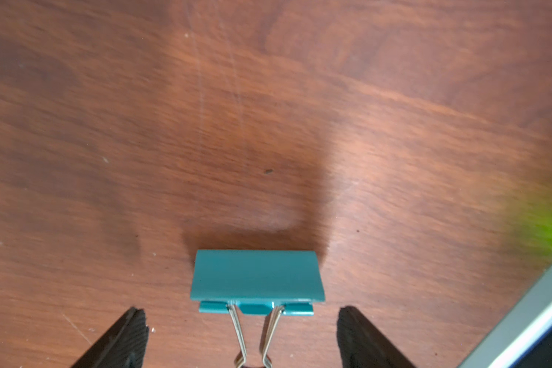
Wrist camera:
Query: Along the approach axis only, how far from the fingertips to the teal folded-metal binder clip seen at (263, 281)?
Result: I'd say 0.7 centimetres.
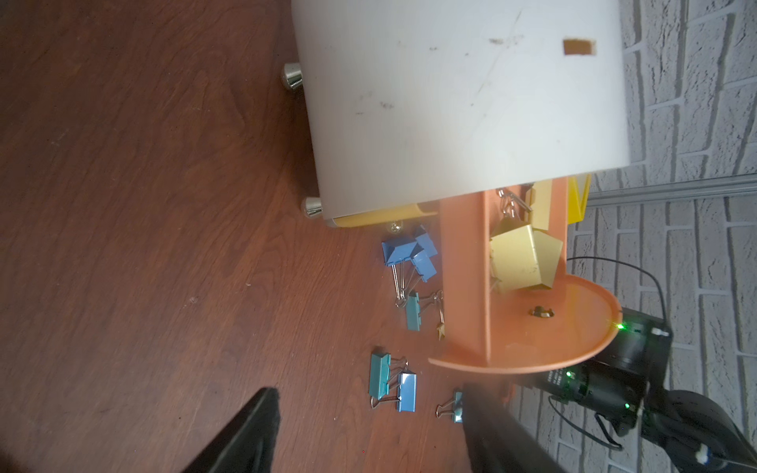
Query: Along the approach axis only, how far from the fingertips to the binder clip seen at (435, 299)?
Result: I'd say 30.6 centimetres.
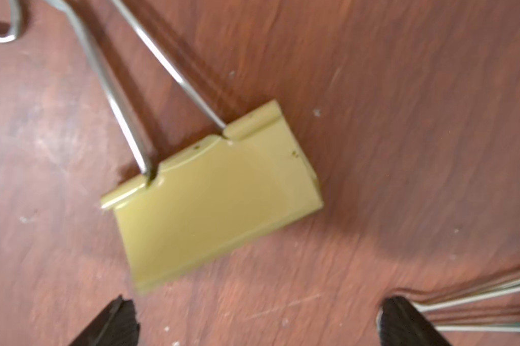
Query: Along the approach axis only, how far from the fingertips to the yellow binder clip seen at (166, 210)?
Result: I'd say 0.6 centimetres.
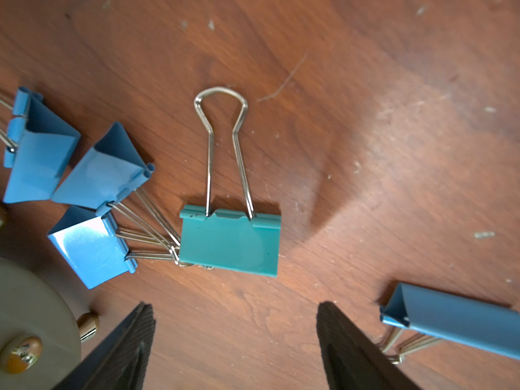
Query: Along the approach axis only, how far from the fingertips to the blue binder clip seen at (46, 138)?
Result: I'd say 3.1 centimetres.
